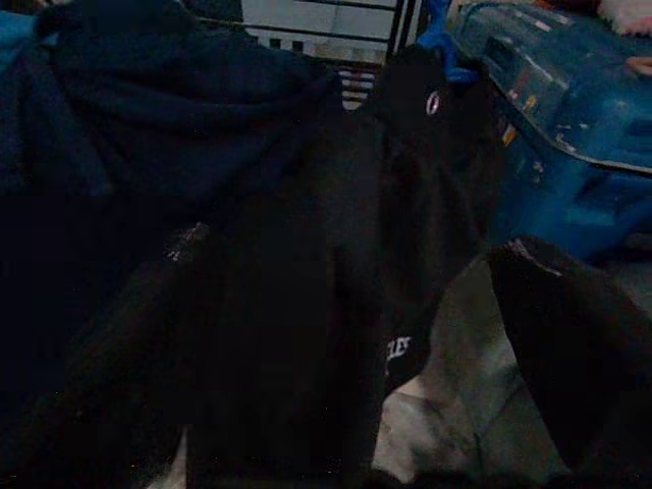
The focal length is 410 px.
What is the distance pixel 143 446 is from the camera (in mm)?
63

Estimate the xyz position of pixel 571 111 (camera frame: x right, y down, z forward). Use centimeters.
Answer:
(26.4, -13.8, 44.8)

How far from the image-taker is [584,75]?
444mm

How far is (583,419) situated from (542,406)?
11 millimetres

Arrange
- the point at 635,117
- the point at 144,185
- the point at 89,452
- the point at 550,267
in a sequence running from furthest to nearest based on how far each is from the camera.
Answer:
the point at 635,117 > the point at 144,185 > the point at 550,267 > the point at 89,452

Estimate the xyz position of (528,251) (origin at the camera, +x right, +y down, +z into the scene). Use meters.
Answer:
(0.042, 0.003, 0.086)

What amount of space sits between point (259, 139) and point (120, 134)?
0.07 metres

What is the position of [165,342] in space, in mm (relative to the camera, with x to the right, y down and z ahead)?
(-27, 17, 69)

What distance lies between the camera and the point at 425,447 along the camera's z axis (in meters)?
0.78

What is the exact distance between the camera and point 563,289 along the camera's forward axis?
0.07 metres

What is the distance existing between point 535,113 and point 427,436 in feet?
2.00

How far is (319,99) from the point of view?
26.0cm

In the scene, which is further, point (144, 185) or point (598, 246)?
point (598, 246)

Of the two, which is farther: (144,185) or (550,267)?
(144,185)

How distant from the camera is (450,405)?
0.84 metres

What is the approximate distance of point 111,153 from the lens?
22.1 centimetres

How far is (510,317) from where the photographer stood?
0.09 meters

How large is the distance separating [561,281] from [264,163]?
0.642 ft

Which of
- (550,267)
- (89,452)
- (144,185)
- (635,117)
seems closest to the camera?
(89,452)

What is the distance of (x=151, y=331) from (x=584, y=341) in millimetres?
71

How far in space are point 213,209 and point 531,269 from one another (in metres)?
0.19

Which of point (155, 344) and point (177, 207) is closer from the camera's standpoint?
point (155, 344)

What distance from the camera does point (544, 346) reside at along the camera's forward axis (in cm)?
7.9
